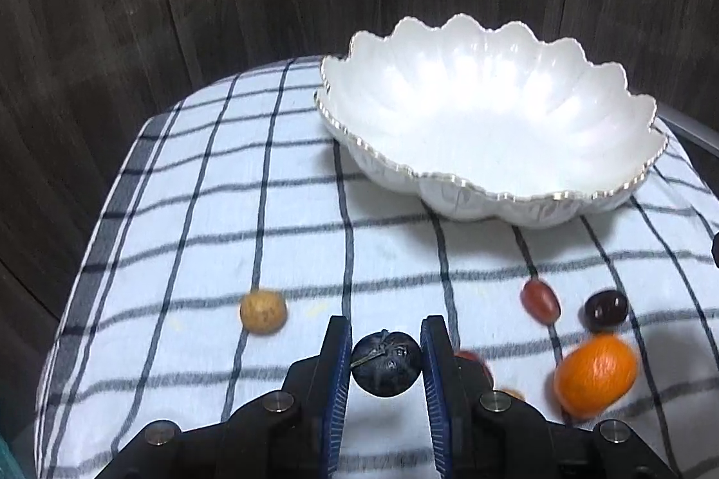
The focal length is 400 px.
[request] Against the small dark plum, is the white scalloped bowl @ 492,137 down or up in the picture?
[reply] up
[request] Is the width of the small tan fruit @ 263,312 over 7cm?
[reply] no
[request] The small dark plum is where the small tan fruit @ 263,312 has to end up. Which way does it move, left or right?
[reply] right
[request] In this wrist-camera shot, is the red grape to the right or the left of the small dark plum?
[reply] right
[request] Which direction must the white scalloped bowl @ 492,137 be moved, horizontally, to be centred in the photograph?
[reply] left
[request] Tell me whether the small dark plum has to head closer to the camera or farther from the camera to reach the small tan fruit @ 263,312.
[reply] farther
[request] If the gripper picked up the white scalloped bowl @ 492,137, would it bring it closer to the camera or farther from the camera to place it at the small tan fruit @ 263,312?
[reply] closer
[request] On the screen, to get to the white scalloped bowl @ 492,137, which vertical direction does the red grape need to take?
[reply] up
